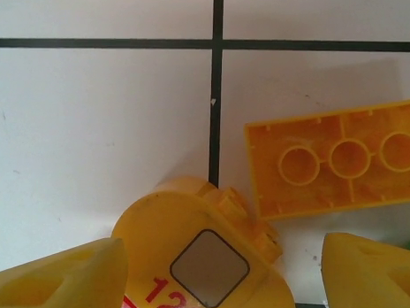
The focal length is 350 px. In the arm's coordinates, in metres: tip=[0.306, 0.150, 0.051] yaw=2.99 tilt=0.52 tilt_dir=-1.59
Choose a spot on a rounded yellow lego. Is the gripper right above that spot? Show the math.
Rounded yellow lego: at (201, 264)
Spot straight below the gripper: (224, 245)
Error right in the picture ≈ -0.007 m
Error up in the picture ≈ -0.006 m
Picture right, in the arm's axes = (cos(yaw), sin(yaw)) = (cos(2.99), sin(2.99)) = (-0.989, 0.151)
Picture up, in the arm's axes = (-sin(yaw), cos(yaw)) = (-0.151, -0.989)
Move = error right × picture right + error up × picture up = -0.007 × (-0.989, 0.151) + (-0.006) × (-0.151, -0.989) = (0.008, 0.005) m
New position = tip + move = (0.306, 0.150) + (0.008, 0.005) = (0.314, 0.155) m
Distance to move = √(0.008² + 0.005²) = 0.009 m
Lined up (within 0.02 m)? 0.009 < 0.02, so yes
